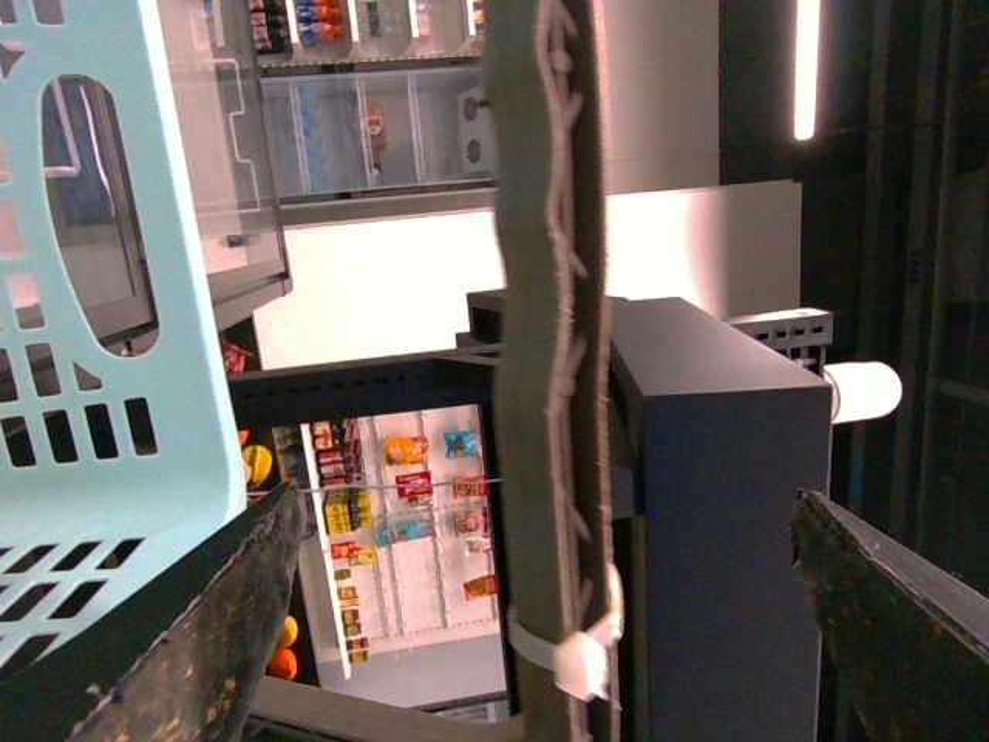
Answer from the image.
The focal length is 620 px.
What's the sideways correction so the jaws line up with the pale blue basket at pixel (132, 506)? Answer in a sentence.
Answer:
The sideways correction needed to align the end effector with the pale blue basket is 0.155 m left.
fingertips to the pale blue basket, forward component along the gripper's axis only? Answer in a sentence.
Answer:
Along where the gripper points, the separation between its tips and the pale blue basket is 0.112 m.
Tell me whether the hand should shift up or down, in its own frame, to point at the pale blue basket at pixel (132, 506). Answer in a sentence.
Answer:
In the gripper's frame, pointing straight at the pale blue basket at pixel (132, 506) requires the gripper to move down.
